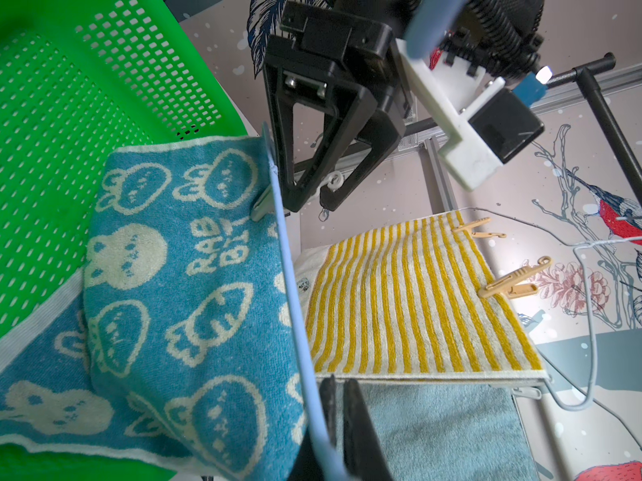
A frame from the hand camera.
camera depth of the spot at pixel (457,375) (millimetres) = 238
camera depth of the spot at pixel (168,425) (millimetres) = 175
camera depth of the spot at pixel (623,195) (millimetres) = 566
